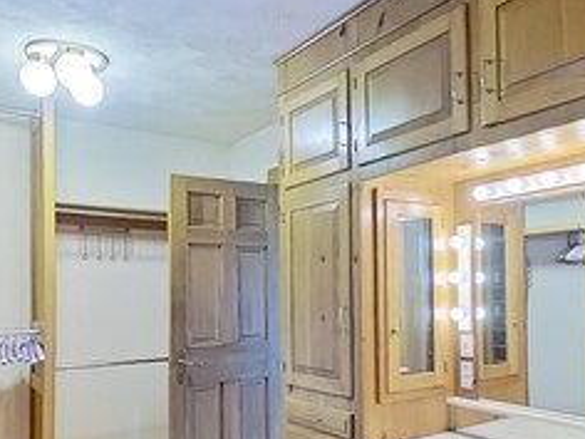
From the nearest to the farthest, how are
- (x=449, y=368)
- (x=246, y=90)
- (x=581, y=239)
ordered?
(x=581, y=239) → (x=449, y=368) → (x=246, y=90)

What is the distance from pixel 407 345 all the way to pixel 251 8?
1.44 meters

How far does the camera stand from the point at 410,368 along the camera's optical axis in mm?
2543

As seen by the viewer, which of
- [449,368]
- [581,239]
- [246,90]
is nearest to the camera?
[581,239]

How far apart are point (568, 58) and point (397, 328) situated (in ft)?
3.95

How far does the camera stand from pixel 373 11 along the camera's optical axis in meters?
2.51

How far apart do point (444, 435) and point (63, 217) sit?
8.72 feet

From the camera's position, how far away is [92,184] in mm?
4196

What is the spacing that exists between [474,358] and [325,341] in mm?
619

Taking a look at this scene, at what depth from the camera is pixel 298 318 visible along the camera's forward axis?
2.85 metres

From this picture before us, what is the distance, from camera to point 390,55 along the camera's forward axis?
2.40 metres

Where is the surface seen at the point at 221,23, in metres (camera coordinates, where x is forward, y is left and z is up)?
(2.70, 0.27, 0.77)

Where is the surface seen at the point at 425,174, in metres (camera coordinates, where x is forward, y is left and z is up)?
(2.54, -0.53, 0.17)

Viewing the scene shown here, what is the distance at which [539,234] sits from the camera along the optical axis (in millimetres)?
2383

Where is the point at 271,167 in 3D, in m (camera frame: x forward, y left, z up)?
(4.27, 0.12, 0.32)

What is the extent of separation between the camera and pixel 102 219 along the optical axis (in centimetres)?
417

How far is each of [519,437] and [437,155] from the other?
1.11 m

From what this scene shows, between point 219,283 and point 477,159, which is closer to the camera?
point 477,159

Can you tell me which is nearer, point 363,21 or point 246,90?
point 363,21

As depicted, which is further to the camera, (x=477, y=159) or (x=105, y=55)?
(x=105, y=55)

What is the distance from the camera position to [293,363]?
2.86 metres

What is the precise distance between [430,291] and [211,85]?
1625 mm

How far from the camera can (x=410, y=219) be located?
104 inches
